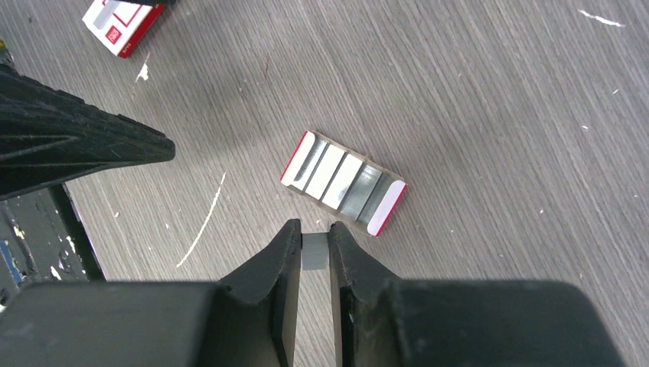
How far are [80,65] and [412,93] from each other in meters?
0.244

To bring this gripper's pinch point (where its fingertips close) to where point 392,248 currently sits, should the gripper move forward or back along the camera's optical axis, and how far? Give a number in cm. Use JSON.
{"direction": "forward", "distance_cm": 6.5}

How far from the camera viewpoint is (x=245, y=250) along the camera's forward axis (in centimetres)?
23.3

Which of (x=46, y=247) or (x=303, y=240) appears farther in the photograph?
(x=46, y=247)

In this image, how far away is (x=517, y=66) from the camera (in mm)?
196

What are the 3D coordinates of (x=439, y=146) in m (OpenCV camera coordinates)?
(0.074, -0.026, 0.206)

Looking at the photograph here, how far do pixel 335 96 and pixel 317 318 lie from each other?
15.0 cm

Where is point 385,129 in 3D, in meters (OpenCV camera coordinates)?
(0.041, -0.037, 0.211)

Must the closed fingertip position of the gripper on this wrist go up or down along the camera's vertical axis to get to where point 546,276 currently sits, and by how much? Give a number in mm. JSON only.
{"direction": "down", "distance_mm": 36}

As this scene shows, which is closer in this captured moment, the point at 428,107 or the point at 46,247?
the point at 428,107

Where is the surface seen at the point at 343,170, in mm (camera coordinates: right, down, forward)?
(15, -11, 214)

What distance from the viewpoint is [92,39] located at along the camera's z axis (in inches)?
9.63

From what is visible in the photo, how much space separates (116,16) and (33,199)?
0.520 feet

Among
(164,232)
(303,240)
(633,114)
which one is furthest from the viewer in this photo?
(164,232)

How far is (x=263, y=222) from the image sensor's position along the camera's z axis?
0.752ft

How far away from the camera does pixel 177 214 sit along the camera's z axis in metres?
0.240

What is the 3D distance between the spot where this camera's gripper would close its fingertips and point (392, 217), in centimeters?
8.1

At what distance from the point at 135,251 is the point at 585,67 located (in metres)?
0.322

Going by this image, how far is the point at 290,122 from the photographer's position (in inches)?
8.73

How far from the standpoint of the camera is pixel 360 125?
214mm

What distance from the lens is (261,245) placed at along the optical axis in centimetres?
23.0

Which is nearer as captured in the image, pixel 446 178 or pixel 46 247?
pixel 446 178

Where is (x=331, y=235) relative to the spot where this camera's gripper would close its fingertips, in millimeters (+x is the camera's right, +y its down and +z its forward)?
(7, 0, -23)

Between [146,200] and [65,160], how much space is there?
119 millimetres

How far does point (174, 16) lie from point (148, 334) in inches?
10.14

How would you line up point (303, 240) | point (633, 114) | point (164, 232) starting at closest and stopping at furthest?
1. point (303, 240)
2. point (633, 114)
3. point (164, 232)

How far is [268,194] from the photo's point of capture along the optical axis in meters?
0.227
